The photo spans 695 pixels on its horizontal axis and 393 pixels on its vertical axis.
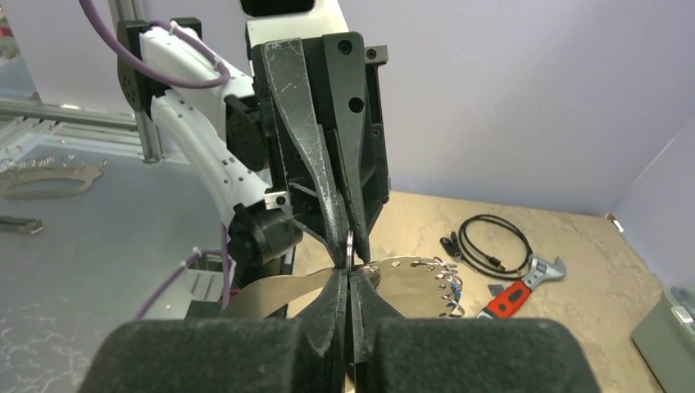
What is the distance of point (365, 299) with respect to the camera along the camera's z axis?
0.325ft

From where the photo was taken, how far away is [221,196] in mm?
443

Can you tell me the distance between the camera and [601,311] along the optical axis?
1.984 feet

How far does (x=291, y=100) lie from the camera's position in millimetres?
179

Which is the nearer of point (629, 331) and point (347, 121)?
point (347, 121)

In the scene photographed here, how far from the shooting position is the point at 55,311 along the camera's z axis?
17.46 inches

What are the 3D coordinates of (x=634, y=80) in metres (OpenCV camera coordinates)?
(0.520, -0.224, 0.652)

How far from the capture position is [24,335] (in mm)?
418

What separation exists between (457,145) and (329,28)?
0.571 meters

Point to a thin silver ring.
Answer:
(350, 244)

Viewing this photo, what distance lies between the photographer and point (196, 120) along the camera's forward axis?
453 mm

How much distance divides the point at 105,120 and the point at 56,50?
15.3cm

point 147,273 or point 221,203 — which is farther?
point 147,273

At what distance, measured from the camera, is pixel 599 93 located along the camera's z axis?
66.5 cm

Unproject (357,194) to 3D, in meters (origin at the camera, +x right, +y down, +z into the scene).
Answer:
(0.002, -0.003, 0.156)

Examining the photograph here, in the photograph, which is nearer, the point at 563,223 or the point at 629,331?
the point at 629,331

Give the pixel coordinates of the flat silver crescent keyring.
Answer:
[410, 282]

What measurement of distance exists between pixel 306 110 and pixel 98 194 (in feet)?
1.957

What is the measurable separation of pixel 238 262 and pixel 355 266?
346mm
